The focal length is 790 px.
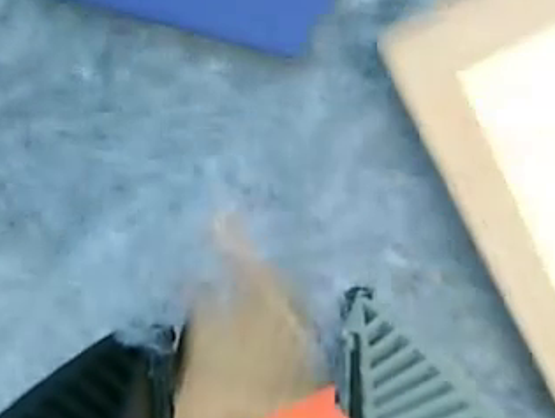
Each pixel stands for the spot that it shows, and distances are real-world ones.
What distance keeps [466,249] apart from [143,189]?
62 mm

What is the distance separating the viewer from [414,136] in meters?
0.142

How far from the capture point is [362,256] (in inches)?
6.05

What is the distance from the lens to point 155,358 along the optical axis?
11.6 centimetres

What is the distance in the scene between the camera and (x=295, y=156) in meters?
0.143

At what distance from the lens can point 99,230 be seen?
148 millimetres

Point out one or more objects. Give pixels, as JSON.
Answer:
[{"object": "small tan triangle", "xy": [238, 367]}]

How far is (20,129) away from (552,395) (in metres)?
0.121

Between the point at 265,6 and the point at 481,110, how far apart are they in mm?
43

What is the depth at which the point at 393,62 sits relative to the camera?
12.8 cm

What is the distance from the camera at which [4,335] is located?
0.520 feet

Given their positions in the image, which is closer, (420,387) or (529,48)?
(420,387)

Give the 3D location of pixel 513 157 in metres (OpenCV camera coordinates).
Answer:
(0.041, -0.009, 0.143)

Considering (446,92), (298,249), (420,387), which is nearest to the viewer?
(420,387)

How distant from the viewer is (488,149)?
13.6cm

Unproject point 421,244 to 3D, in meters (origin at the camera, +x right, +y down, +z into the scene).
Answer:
(0.027, 0.007, 0.153)

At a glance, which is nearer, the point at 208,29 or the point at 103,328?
the point at 208,29
